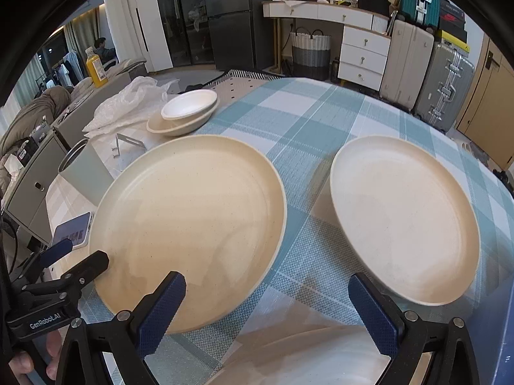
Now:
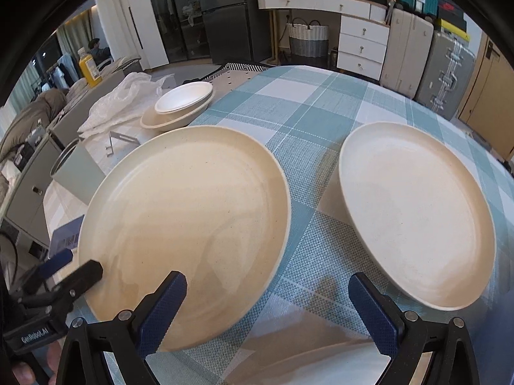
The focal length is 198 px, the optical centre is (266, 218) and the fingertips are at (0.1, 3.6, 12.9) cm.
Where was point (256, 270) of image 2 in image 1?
[255, 264]
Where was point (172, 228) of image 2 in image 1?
[178, 227]
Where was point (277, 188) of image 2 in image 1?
[275, 194]
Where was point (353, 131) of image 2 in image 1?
[346, 143]
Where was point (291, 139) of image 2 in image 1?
[289, 150]
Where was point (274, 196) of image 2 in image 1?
[272, 201]
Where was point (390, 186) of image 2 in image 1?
[378, 194]
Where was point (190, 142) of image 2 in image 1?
[197, 150]
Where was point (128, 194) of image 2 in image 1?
[137, 195]
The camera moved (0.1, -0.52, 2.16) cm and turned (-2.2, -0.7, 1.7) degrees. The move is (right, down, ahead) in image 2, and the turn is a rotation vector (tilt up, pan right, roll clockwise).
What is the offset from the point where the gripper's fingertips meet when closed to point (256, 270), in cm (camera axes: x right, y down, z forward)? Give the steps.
In image 1: (255, 264)
Lens distortion: small
With the camera's turn undone = (255, 264) rotated by (2.2, 0.7, -1.7) degrees = (259, 256)
Parallax in y = 256 - 270 = -14 px
Pixels from centre = 256 - 218 = 38 px
Depth = (focal length * move down - pixels from centre * move ahead) / parallax = (198 * (-0.52) - 38 * 2.16) / (-14) = (-102.96 - 82.08) / (-14) = -185.04 / (-14) = 13.2 cm
Right of the camera = (x - centre x) * depth / focal length = (256 - 266) * 13.2 / 198 = -0.7 cm
Down from the camera = (y - centre y) * depth / focal length = (270 - 218) * 13.2 / 198 = 3.5 cm
From the fingertips = (right, down, depth) - fingertips = (-0.7, 3.5, 13.2) - (0.1, 3.6, 12.9) = (-0.8, -0.1, 0.3) cm
Between the fingers? yes
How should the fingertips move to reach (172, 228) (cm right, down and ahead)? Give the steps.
In image 1: (178, 227)
Lens distortion: too large to triangulate
Depth by eye ~ 16.5 cm
Right of the camera ~ -8.5 cm
Down from the camera ~ 1.0 cm
From the fingertips = (right, down, depth) - fingertips = (-8.5, 1.0, 16.5) - (0.1, 3.6, 12.9) = (-8.6, -2.6, 3.6) cm
Between the fingers? no
